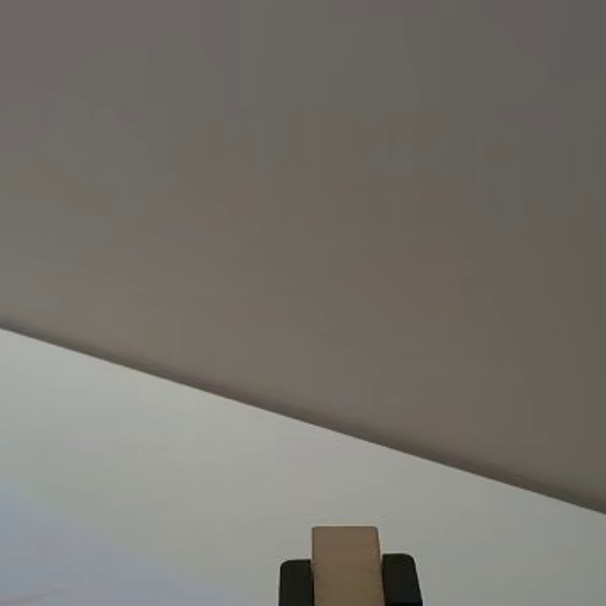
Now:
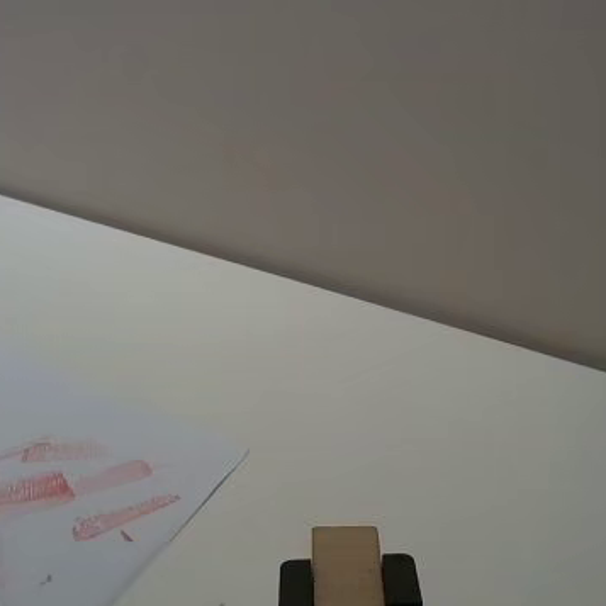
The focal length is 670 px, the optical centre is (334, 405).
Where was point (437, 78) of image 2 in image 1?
[476, 262]
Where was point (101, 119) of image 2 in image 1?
[157, 286]
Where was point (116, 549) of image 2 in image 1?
out of view
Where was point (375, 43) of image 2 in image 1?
[418, 230]
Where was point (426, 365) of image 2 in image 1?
[472, 529]
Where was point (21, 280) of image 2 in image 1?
[82, 443]
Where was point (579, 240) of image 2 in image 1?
out of view
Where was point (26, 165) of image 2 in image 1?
[85, 322]
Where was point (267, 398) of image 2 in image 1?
hidden
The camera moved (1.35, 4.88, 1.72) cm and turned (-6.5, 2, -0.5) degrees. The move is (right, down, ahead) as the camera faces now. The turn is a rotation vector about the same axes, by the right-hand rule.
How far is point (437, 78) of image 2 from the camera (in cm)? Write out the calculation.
In image 1: (476, 262)
Lens distortion: small
Without the rotation = (476, 262) rotated by (6.5, -2, 0.5) degrees = (457, 183)
Shift in y = 183 - 78 = 105 px
Pixels from centre = 183 - 405 = -222 px
Depth = (focal length · move down - pixels from centre · move ahead) / shift = (670 · 4.88 - (-222) · 1.72) / 105 = (3269.6 - (-381.84)) / 105 = 3651.44 / 105 = 34.8 cm
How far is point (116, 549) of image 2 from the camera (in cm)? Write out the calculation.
In image 1: out of view, so can't triangulate
Depth by eye ≈ 25.2 cm
